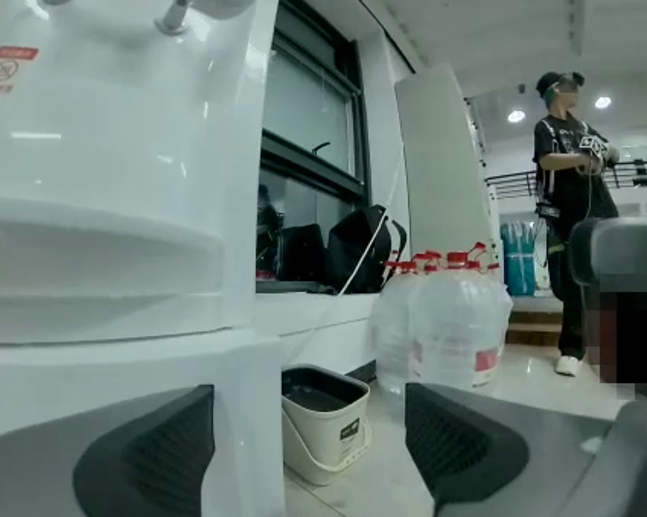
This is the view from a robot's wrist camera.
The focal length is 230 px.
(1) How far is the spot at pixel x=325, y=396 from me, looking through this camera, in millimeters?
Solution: 528
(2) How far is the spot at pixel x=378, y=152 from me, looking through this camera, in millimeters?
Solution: 1438
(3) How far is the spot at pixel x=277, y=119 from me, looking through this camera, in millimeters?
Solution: 1044
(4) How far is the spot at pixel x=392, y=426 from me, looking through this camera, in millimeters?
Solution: 556
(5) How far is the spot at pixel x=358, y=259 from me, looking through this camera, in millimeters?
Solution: 995
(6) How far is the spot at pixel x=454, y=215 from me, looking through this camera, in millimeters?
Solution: 1114
